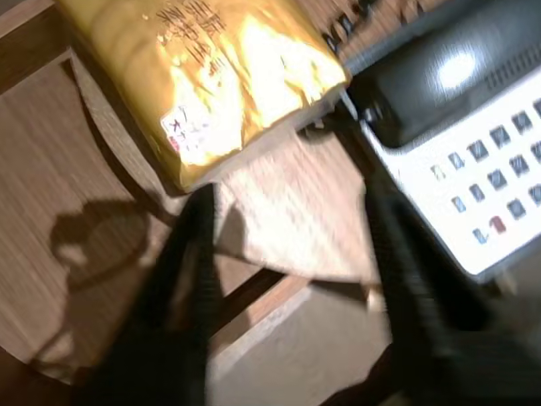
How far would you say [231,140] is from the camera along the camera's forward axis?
19.7 cm

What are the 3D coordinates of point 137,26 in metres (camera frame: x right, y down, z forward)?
(-0.062, -0.083, 0.196)

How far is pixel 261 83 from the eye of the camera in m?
0.198

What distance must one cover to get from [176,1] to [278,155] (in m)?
0.104

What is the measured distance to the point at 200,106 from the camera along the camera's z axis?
7.74 inches

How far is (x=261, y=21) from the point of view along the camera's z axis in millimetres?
201

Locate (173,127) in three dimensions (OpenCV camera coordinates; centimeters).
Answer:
(-4.5, -3.5, 19.6)

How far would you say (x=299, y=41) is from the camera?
0.204 m

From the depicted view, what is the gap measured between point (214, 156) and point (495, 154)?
0.503 feet

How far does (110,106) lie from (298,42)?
0.123 m

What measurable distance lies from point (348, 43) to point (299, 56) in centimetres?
9.3

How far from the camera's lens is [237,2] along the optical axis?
201 mm

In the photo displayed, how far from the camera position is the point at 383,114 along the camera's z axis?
0.224m

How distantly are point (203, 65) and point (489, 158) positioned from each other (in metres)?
0.160

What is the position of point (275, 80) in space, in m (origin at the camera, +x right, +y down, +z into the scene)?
(0.002, -0.057, 0.199)

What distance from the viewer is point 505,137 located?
0.240 meters

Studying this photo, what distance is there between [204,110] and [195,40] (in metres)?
0.033

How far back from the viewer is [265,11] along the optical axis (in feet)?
0.665
